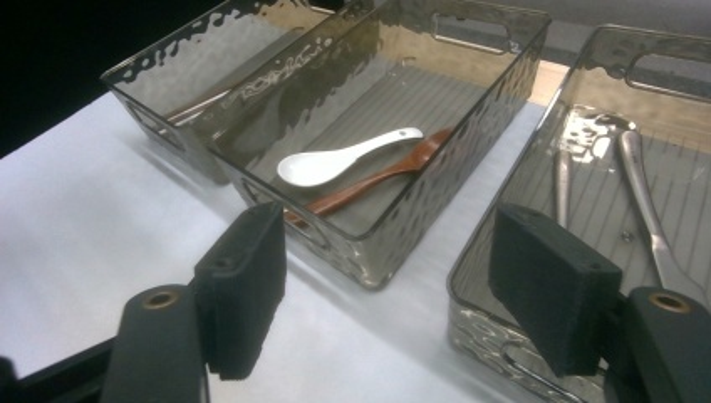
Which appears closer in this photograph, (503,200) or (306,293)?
(503,200)

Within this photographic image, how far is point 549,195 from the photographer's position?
283 millimetres

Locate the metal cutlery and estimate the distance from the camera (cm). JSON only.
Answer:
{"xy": [638, 180], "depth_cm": 27.0}

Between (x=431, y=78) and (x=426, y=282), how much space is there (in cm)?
23.5

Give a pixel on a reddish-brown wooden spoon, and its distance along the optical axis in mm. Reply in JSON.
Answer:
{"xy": [378, 180], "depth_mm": 305}

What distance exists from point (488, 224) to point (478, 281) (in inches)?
2.30

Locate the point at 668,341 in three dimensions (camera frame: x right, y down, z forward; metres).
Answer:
(0.047, 0.021, 0.055)

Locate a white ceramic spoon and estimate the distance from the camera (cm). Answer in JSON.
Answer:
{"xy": [344, 158], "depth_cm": 32.1}

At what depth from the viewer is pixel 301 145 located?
1.137 feet

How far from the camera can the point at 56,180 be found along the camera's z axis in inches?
15.46

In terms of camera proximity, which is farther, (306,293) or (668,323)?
(306,293)

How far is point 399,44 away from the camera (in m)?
0.41

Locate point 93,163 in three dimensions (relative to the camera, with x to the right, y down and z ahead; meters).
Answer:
(-0.290, -0.042, 0.401)

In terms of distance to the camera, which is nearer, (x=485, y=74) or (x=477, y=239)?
(x=477, y=239)

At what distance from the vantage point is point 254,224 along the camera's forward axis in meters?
0.08

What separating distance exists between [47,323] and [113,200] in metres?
0.12

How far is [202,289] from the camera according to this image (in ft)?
0.21

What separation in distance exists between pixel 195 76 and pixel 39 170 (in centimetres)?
20.2

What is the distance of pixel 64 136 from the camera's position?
439 millimetres

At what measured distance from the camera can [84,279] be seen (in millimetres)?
309
